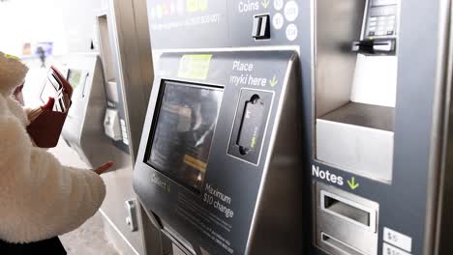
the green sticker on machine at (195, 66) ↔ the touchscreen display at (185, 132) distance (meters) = 0.16
